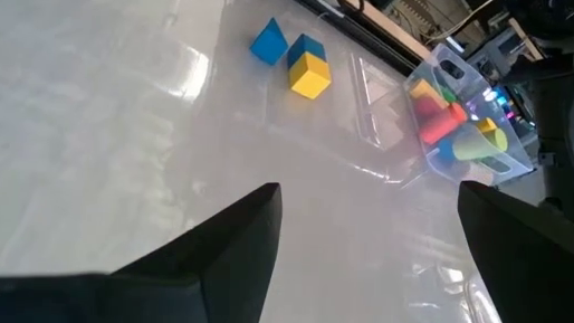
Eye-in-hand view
Q: The gripper should point straight at the blue block @ (268, 47). How far must it move in each in-plane direction? (in cm)
A: left 7.8, then up 1.6
Q: how much distance between gripper fingers and the yellow block @ (311, 79)
(in cm)
A: 26.6
Q: remaining fingertip advance to the blue block @ (268, 47)? (in cm)
A: 27.0
